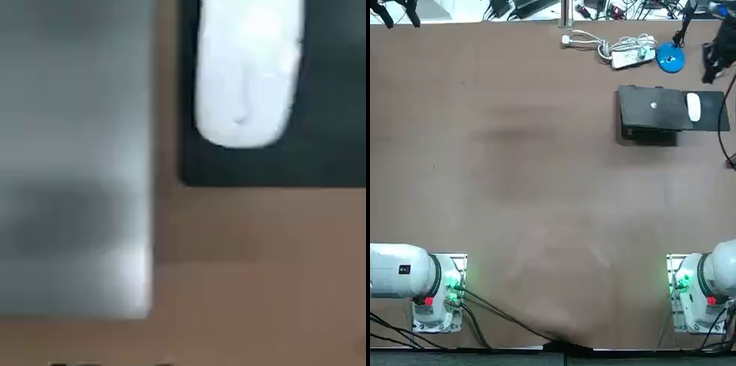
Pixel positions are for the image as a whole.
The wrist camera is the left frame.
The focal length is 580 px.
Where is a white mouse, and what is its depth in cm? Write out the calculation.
Location: (251, 69)
Opposite edges: (197, 49), (299, 57)
Apparent size = √((299 - 197)² + (57 - 49)²) = 102 px
Actual size ≈ 5.9 cm
Depth = focal length × actual size / apparent size = 580 × 5.9 / 102 = 33.5 cm
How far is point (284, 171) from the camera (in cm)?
38.7
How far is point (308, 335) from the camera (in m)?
0.44
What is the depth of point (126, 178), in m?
0.33
